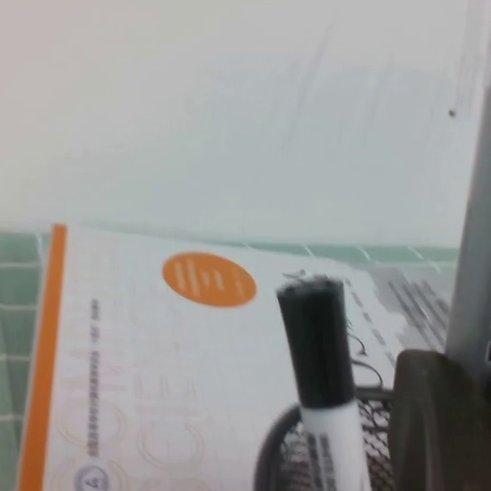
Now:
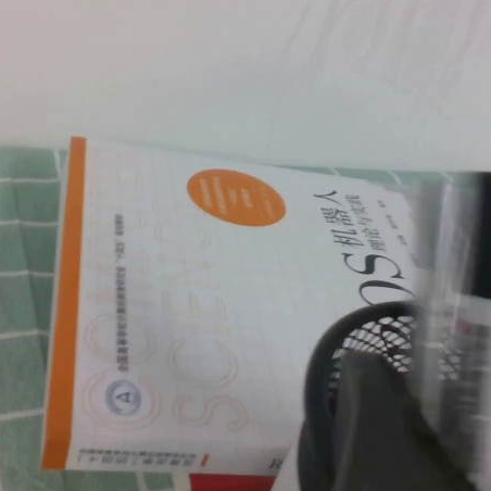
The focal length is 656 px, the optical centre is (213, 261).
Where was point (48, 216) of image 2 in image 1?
[28, 300]
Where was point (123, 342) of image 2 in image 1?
[94, 427]
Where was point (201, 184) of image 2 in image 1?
[176, 267]
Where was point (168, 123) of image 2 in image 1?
[146, 207]
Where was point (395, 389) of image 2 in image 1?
on the gripper
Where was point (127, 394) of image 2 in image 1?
[96, 480]
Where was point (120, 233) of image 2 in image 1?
[95, 317]
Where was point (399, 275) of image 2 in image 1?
[363, 352]
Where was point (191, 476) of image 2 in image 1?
out of view
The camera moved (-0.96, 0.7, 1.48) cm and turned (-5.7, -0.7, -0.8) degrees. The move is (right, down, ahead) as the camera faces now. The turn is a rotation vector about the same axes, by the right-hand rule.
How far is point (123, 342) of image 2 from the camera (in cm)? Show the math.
Same point in image 1: (94, 427)
Lens distortion: small
Without the rotation = (94, 427) rotated by (5.7, 0.7, 0.8) degrees = (103, 357)
Disparity in x = 103 - 123 = -20 px
Pixels from centre = 103 - 213 = -110 px
Depth = (focal length × move right - pixels from centre × move ahead) / disparity = (656 × (-0.96) - (-110) × 1.48) / (-20) = (-629.76 - (-162.8)) / (-20) = -466.96 / (-20) = 23.3 cm
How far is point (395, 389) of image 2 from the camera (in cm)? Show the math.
Same point in image 1: it moves with the camera, so can't triangulate
Estimated depth ≈ 9.5 cm
